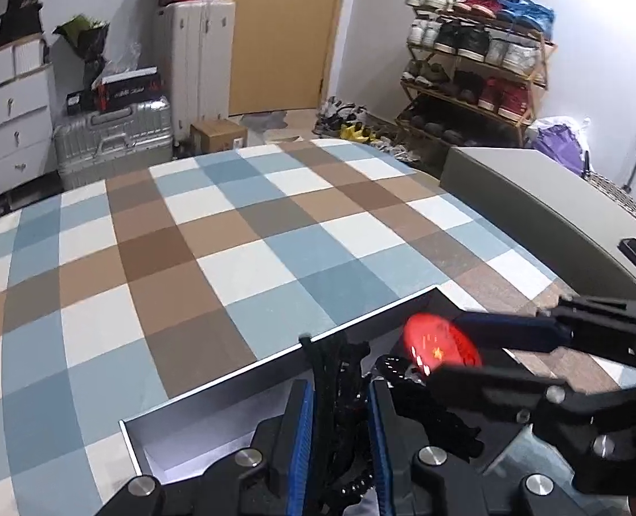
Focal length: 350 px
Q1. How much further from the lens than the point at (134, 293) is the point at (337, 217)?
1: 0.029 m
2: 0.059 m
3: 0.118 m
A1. 3

